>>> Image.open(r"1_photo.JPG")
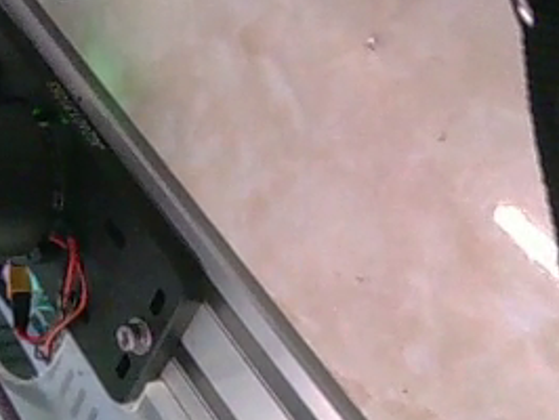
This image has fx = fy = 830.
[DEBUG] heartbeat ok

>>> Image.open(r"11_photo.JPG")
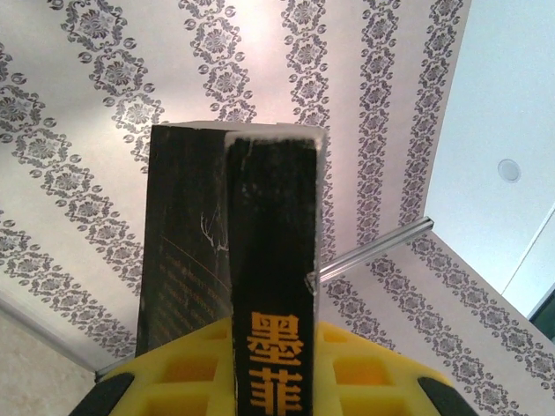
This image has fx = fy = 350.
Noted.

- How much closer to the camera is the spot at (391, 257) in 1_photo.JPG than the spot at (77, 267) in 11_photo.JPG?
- 365 mm
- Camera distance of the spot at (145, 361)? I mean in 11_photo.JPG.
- 68 mm
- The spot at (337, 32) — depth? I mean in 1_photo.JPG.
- 251 mm
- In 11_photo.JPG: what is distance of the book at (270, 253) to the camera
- 54 mm
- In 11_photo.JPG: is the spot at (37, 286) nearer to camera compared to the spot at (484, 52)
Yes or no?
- Yes
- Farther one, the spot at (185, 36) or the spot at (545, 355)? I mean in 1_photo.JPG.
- The spot at (185, 36)
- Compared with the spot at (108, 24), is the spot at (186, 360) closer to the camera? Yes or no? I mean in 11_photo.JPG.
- Yes
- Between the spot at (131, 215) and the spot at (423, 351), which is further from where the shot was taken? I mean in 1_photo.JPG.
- The spot at (131, 215)
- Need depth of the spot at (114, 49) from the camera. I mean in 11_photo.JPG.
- 421 mm
